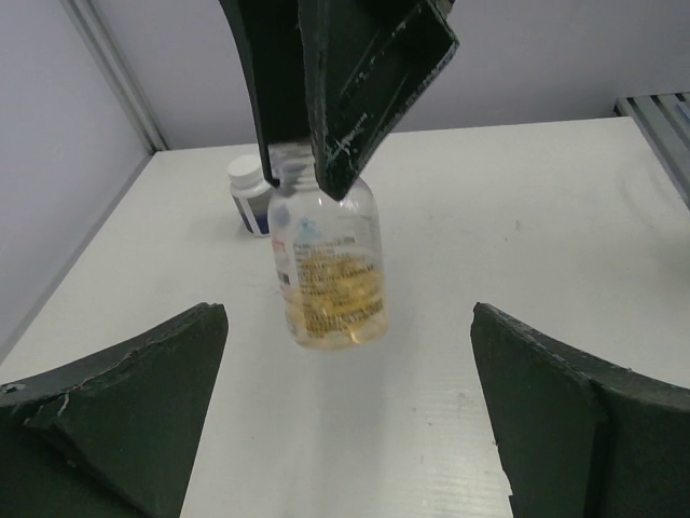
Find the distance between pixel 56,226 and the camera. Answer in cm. Depth: 54.3 cm.
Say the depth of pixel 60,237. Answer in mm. 549 mm or so.
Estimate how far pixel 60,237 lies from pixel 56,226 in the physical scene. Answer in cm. About 1.6 cm.
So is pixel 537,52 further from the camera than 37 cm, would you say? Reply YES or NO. YES
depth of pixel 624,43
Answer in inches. It's 21.0 in away.
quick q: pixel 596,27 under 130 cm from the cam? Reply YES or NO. YES
